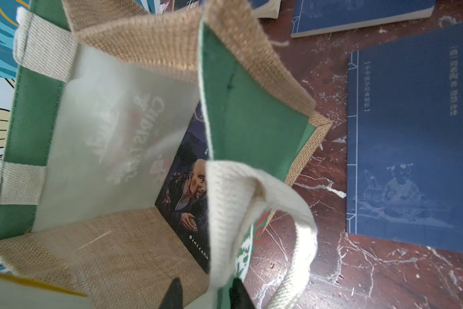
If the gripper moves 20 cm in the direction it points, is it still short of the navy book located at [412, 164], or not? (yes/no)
no

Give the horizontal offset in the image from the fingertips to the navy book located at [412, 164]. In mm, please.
194 mm right

